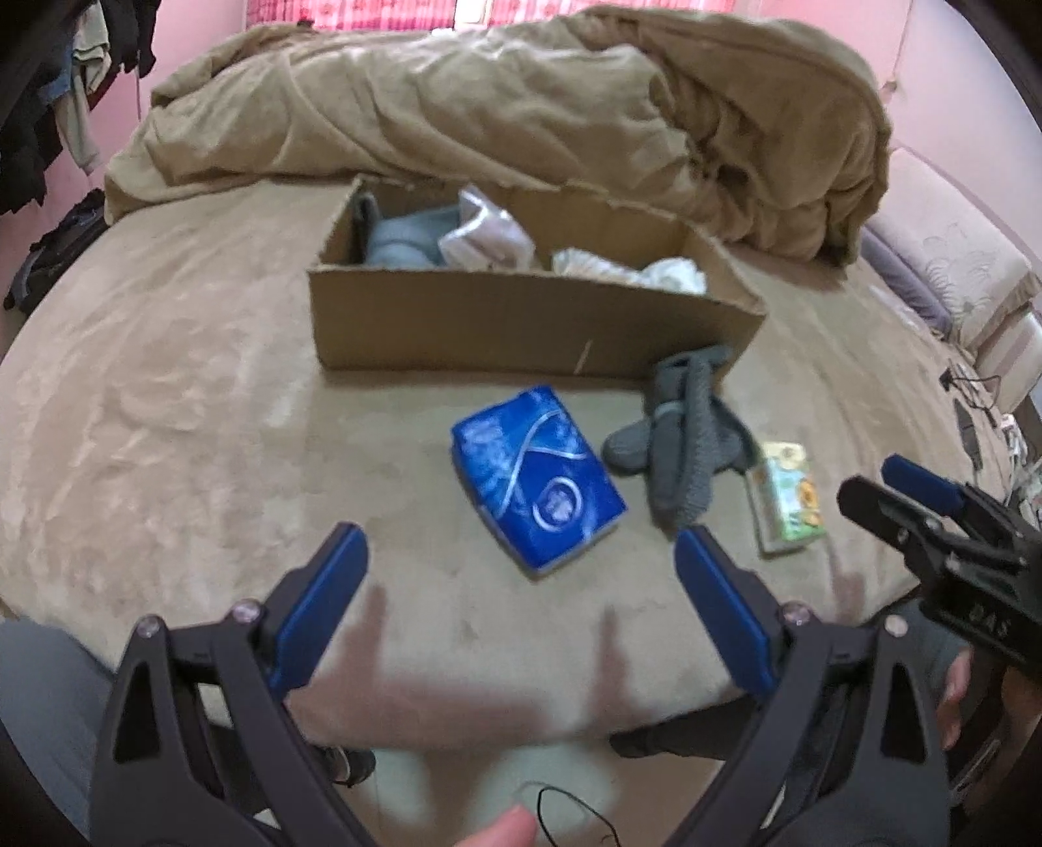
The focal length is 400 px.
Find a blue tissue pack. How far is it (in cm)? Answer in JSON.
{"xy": [544, 492], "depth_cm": 16.9}
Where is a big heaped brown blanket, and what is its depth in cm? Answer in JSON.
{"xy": [754, 130], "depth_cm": 33.3}
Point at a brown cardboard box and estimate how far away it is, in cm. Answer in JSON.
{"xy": [443, 318], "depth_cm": 18.1}
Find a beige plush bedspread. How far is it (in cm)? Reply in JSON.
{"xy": [182, 451], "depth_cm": 15.8}
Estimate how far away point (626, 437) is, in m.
0.202
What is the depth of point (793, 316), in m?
0.369
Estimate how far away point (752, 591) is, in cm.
7.7
